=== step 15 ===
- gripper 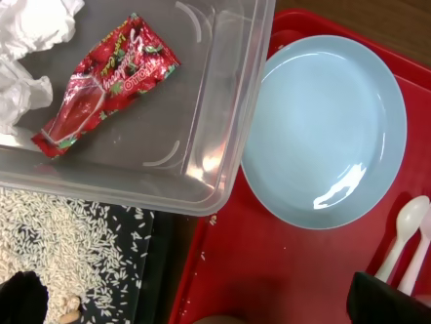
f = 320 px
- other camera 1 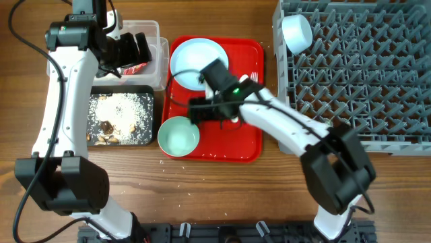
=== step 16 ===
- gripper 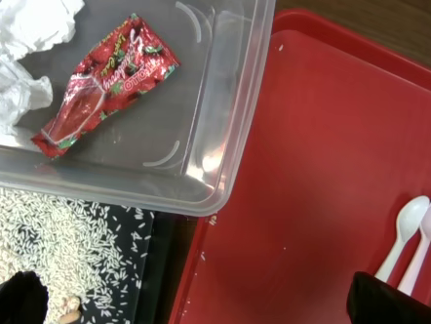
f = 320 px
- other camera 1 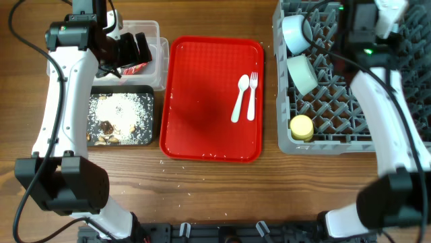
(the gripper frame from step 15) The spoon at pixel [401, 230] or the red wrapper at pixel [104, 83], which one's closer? the red wrapper
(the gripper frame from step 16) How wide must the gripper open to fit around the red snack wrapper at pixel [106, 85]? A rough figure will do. ~4 cm
